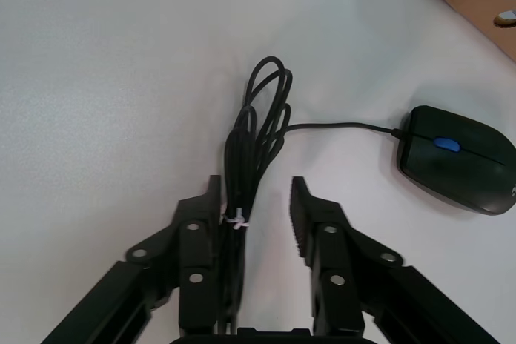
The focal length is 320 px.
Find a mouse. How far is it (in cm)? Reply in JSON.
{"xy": [462, 159], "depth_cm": 21.7}
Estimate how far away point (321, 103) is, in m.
0.210
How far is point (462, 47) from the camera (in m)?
0.247
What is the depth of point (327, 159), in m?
0.209
